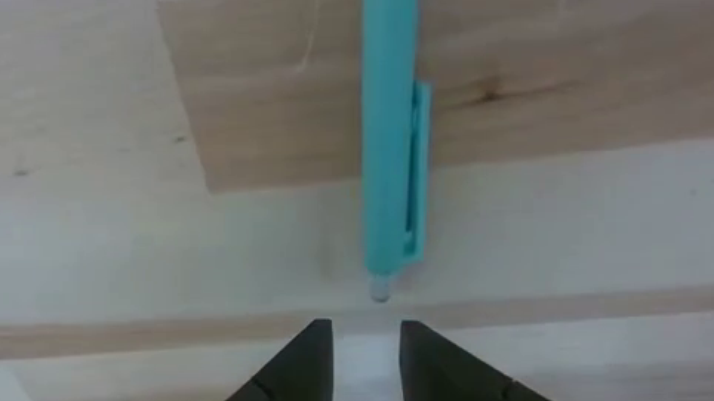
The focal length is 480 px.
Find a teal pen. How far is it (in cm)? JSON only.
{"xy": [388, 126], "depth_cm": 8.9}
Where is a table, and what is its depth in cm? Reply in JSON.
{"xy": [24, 119], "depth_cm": 9.9}
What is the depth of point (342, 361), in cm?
13.1
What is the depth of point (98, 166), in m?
0.104
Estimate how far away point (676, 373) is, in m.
0.127
